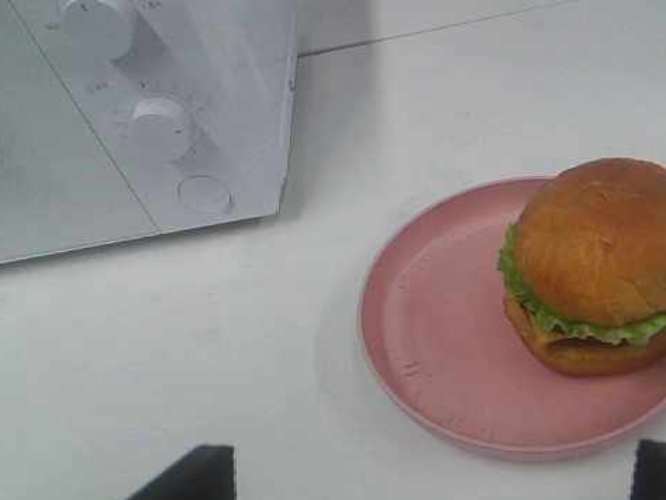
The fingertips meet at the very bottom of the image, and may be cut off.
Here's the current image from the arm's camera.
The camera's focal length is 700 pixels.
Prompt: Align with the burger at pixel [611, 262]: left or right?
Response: right

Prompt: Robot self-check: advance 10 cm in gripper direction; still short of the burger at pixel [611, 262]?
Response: yep

